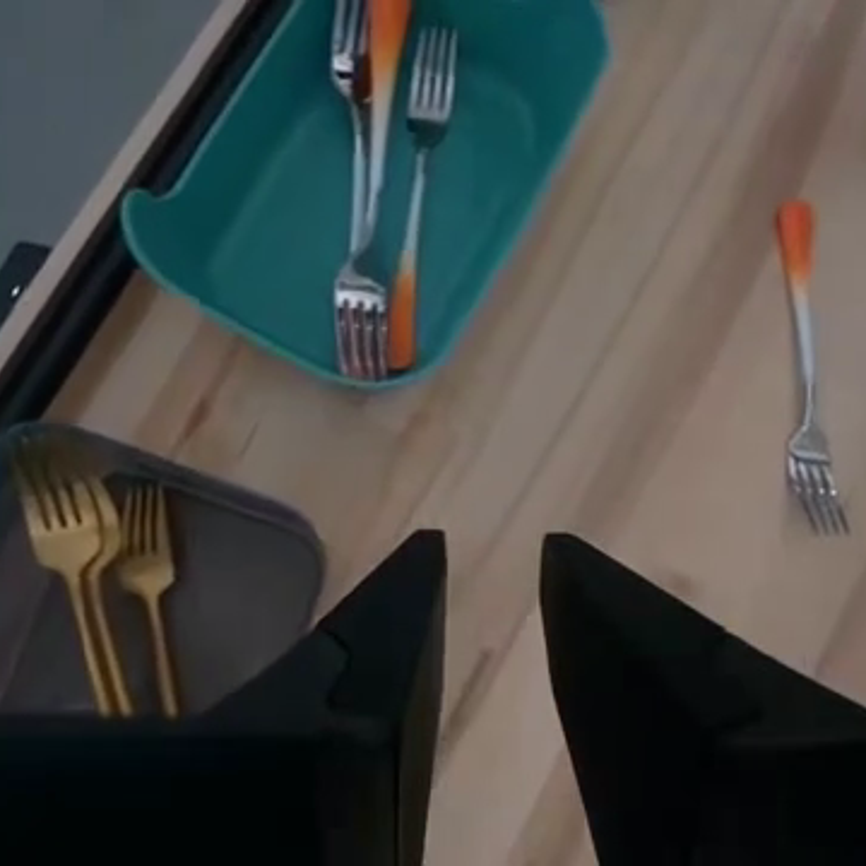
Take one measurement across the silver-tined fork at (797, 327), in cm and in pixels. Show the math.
Actual size ≈ 17.2 cm
Opposite edges: (783, 206), (821, 533)
Apparent size = √((821 − 783)² + (533 − 206)²) = 329 px
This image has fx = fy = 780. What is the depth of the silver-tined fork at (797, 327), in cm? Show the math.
Depth = focal length × actual size ÷ apparent size = 780 × 17.2 ÷ 329 = 40.8 cm
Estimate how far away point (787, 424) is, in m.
0.392
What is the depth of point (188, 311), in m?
0.385
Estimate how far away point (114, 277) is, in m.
0.376
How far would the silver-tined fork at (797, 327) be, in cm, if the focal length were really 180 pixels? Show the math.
Depth = focal length × actual size ÷ apparent size = 180 × 17.2 ÷ 329 = 9.4 cm
